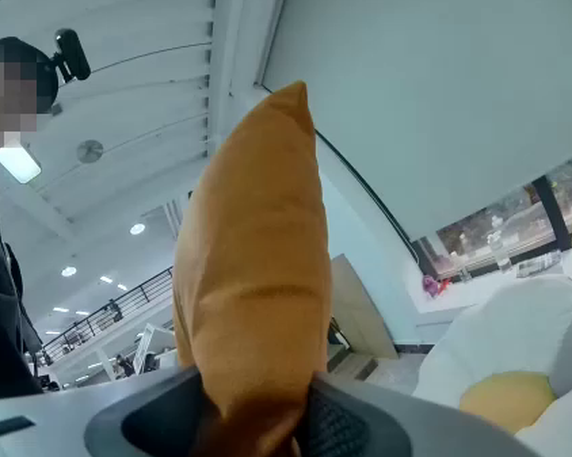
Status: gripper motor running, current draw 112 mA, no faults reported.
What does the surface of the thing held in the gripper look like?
It looks like plain, smooth fabric with a few soft creases and no printed pattern.
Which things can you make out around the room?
A pillow, a window blind, ceiling lights, a railing, a bottle and a person.
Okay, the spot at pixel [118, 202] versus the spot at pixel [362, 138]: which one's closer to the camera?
the spot at pixel [362, 138]
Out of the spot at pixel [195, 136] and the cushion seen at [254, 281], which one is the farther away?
the spot at pixel [195, 136]
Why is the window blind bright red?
It isn't red; it's a pale grey-green.
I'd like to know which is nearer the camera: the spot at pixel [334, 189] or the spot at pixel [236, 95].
the spot at pixel [334, 189]
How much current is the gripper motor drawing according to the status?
112 mA
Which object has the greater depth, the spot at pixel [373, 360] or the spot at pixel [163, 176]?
the spot at pixel [163, 176]
